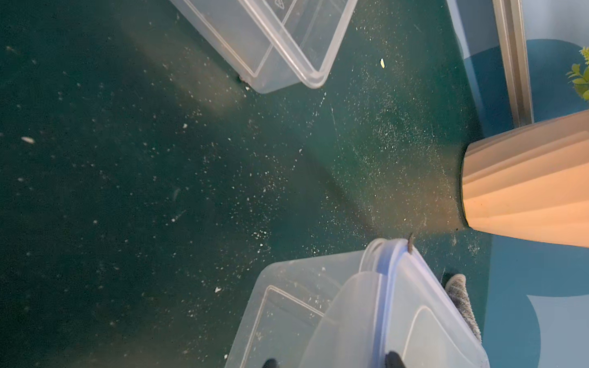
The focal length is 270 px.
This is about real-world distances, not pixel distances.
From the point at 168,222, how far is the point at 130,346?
4.8 centimetres

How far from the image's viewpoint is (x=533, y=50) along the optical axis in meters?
0.389

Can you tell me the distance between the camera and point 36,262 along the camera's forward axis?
10.1 cm

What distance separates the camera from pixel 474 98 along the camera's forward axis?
471mm

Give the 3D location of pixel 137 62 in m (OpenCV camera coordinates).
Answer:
(-0.062, -0.045, 0.123)

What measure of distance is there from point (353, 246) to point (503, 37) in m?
0.382

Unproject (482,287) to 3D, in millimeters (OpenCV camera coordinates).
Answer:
(387, 199, 507)

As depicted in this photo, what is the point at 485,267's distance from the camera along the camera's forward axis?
1.737 ft

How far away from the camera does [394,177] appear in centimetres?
26.5

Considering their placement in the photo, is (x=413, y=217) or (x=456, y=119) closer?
(x=413, y=217)

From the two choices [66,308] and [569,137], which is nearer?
[66,308]

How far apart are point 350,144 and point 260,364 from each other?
153 millimetres

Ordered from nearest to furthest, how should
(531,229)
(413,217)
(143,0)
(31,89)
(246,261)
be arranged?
(31,89)
(143,0)
(246,261)
(413,217)
(531,229)

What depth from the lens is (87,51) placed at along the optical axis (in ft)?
0.371

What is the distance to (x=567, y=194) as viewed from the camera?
1.025ft

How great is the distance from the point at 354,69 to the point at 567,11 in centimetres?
36.5

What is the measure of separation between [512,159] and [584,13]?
7.67 inches

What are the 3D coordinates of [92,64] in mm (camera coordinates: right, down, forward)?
(-73, -40, 114)

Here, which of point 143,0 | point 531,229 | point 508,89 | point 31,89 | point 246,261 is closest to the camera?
point 31,89

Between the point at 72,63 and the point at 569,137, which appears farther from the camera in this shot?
the point at 569,137

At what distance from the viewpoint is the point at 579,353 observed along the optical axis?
1.464ft

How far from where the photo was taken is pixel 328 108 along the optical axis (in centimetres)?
20.0

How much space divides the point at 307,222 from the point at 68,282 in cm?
11.8
